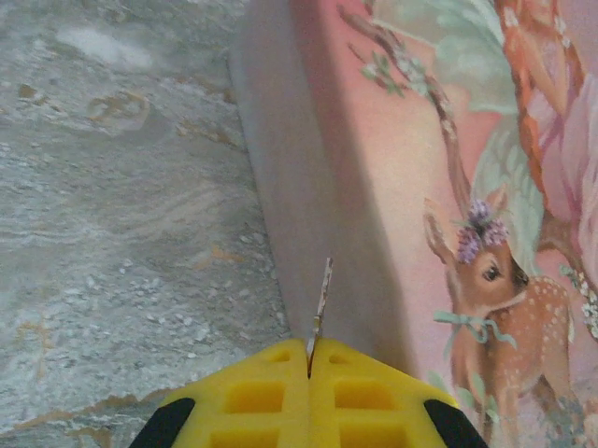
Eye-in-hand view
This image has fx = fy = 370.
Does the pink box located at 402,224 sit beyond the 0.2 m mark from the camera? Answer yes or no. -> no
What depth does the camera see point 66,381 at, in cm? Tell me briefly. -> Relative to the camera, point 66,381 sits at a depth of 12.7 cm.
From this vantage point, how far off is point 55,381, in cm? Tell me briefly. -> Seen from the camera, point 55,381 lies at a depth of 12.6 cm.
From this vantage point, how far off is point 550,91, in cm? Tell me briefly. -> The distance from the camera to point 550,91 is 10.8 cm.
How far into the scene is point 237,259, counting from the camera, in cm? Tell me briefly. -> In this image, the depth of point 237,259 is roughly 15.4 cm.
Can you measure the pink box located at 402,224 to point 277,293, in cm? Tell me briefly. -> A string stretched from the pink box located at 402,224 to point 277,293 would measure 9.0 cm.
